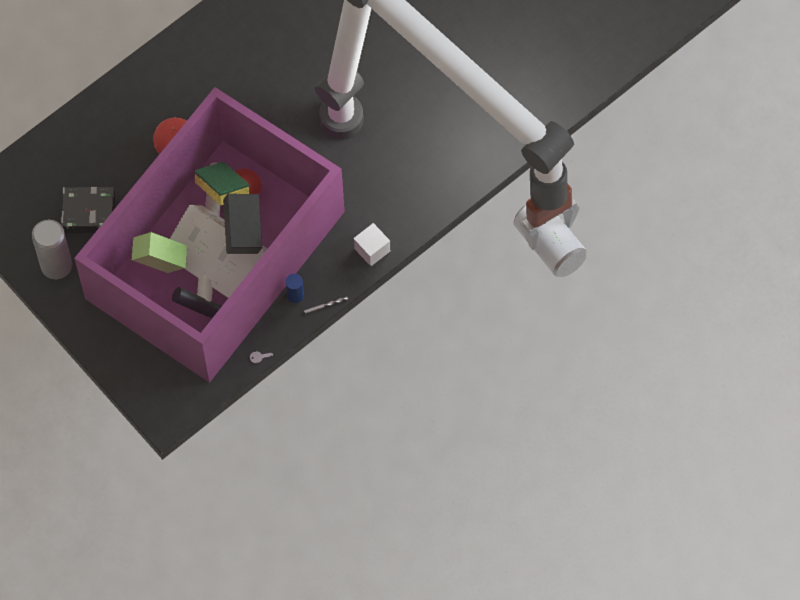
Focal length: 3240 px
(1) By what amount is pixel <556, 394> deeper than the cylinder seen at <294, 288>?
A. 160 cm B. 54 cm C. 93 cm
Solution: C
(2) By what amount is pixel <146, 558> deeper than the can seen at <52, 249>?
A. 40 cm B. 85 cm
Solution: B
(3) By what amount is pixel <646, 368> deeper than the cube seen at <372, 244>?
A. 90 cm B. 27 cm C. 49 cm
Solution: A
